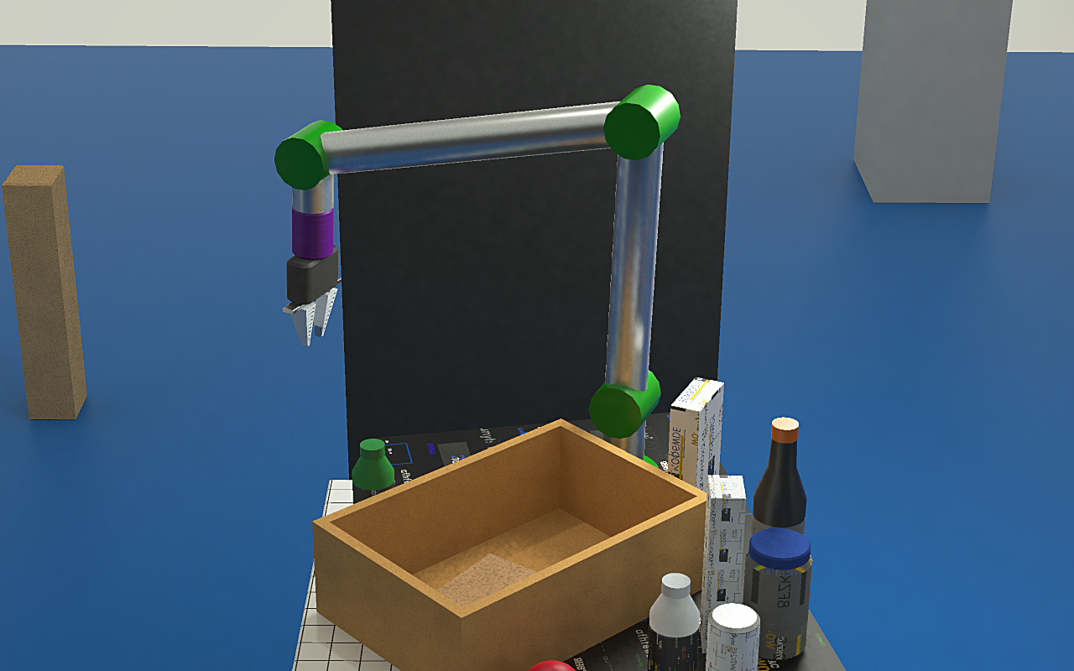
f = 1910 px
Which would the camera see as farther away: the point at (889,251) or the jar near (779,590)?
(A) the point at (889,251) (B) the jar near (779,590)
A
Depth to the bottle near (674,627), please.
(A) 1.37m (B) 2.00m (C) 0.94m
B
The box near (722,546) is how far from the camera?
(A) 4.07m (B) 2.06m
B
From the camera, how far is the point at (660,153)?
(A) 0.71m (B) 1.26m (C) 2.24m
C
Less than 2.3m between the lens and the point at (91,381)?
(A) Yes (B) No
B
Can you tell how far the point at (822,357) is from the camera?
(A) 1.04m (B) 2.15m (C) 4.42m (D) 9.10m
C
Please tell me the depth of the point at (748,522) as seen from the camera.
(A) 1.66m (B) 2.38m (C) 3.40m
B
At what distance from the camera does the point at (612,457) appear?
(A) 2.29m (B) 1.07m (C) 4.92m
A
